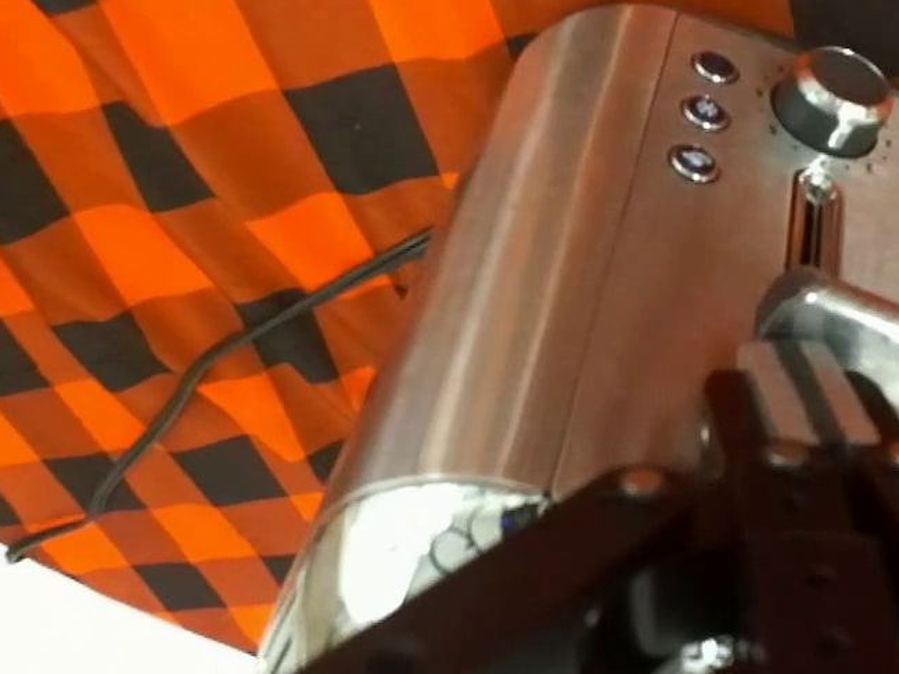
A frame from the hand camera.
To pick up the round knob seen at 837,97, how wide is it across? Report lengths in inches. Approximately 1.0 inches.
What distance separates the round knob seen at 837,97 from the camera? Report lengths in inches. Approximately 9.3 inches.
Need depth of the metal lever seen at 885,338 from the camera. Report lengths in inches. Approximately 6.9 inches.
